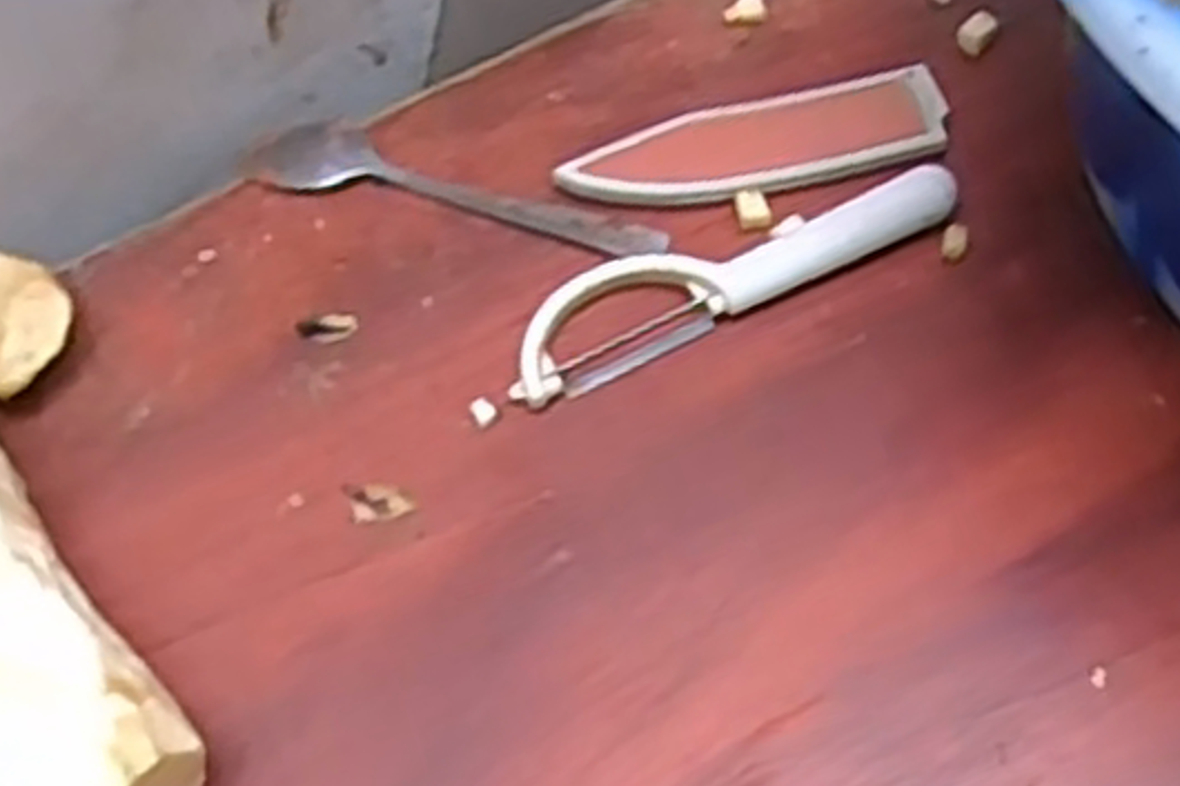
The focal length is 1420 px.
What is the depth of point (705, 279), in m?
0.41
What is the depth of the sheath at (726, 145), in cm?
44.0
